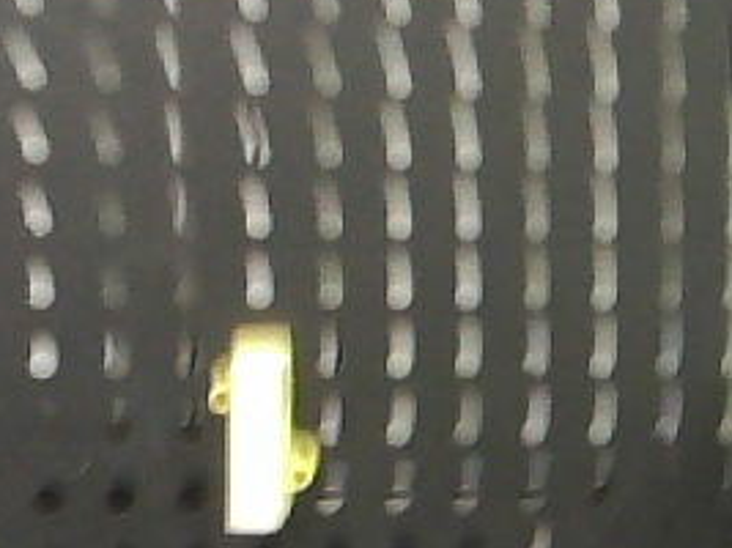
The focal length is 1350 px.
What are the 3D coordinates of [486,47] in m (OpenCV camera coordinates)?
(0.028, -0.052, 0.308)

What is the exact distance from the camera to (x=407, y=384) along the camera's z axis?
12.21 inches

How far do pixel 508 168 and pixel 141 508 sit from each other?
0.114 meters

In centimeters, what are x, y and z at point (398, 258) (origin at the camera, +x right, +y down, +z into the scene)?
(0.8, -0.3, 30.9)

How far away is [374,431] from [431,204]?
0.054 metres

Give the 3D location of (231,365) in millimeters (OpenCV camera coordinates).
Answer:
(-29, 21, 305)

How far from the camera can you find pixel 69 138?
12.18 inches

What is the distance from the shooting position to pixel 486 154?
30.9cm

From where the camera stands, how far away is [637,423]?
31.1cm

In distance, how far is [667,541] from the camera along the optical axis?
1.023 feet

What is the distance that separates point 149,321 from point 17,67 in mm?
62

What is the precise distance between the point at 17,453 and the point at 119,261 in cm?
4.8

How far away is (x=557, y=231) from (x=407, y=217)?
3.5 centimetres

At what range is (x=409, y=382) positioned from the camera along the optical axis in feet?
1.018

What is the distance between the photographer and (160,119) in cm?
30.9

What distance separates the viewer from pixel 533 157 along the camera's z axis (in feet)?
1.014

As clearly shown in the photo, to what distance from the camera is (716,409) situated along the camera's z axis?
1.019ft

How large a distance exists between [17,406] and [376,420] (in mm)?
79
